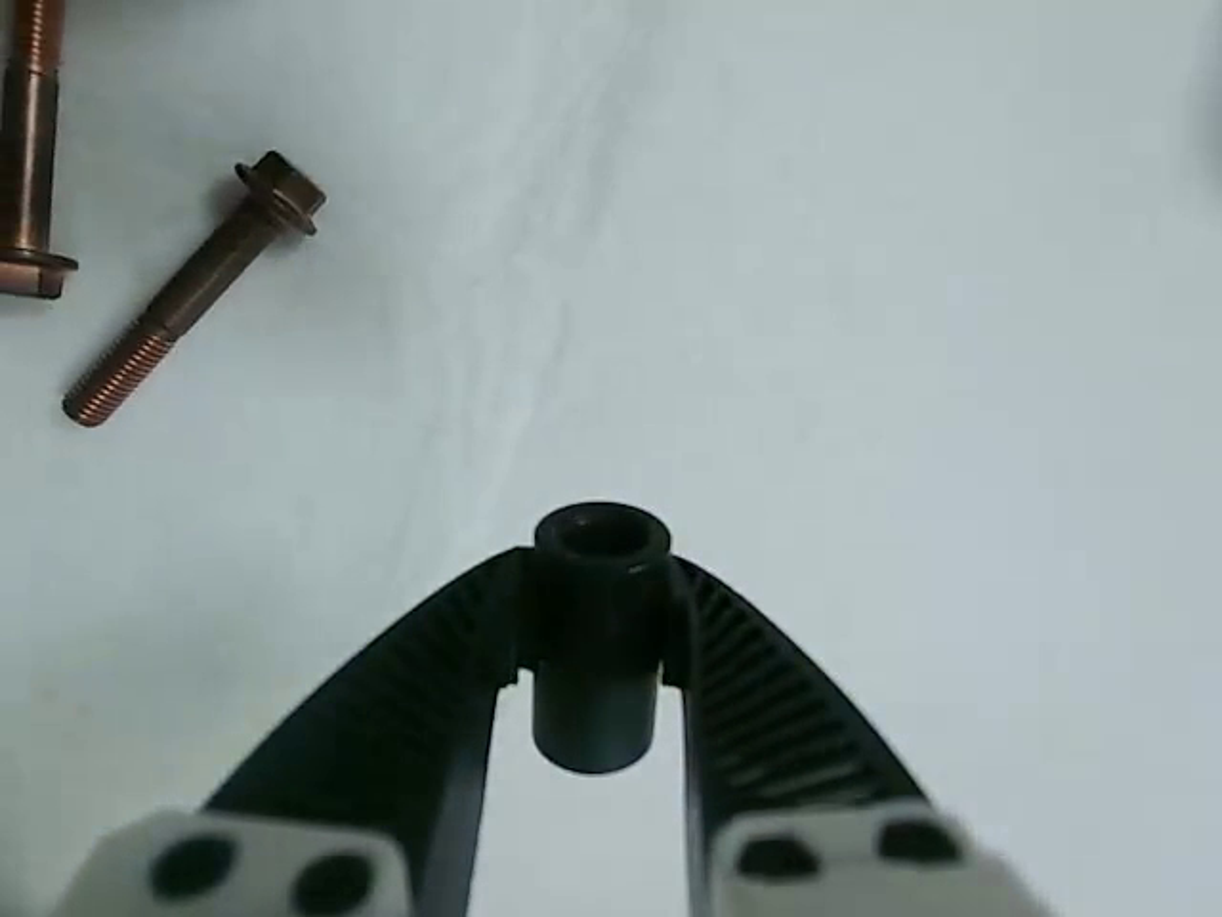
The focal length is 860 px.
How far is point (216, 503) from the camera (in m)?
0.198
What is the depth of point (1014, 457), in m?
0.243
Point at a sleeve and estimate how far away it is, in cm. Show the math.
Location: (596, 640)
Edge pixels: (602, 503), (602, 772)
Apparent size = 772 − 503 = 269 px
True size ≈ 4.2 cm
Distance from the camera = focal length × true size ÷ apparent size = 860 × 4.2 ÷ 269 = 13.4 cm
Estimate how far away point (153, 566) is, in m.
0.198
